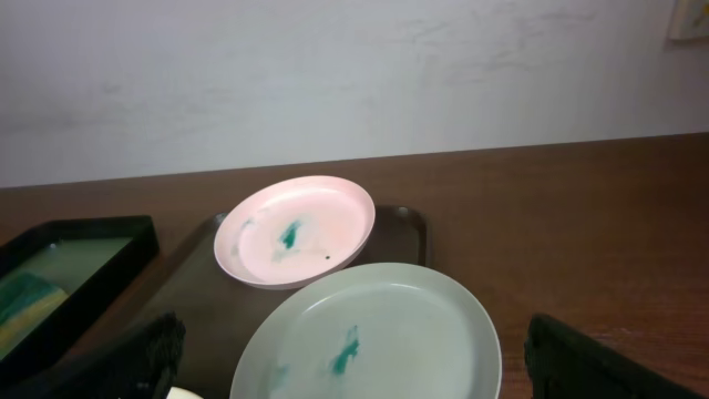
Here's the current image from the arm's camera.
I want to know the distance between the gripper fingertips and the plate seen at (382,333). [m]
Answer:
The fingertips are 0.220 meters from the plate seen at (382,333).
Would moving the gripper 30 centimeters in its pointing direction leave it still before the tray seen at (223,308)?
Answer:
no
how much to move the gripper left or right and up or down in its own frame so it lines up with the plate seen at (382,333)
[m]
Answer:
To line the gripper up with the plate seen at (382,333) in its own frame, it should move 0.025 meters to the right and 0.155 meters down.
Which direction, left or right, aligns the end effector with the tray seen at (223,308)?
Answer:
It's left for the tray seen at (223,308).
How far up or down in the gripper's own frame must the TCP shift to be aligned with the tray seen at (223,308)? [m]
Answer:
The up/down move of the end effector in its own frame that lines it up with the tray seen at (223,308) is 0.175 meters down.
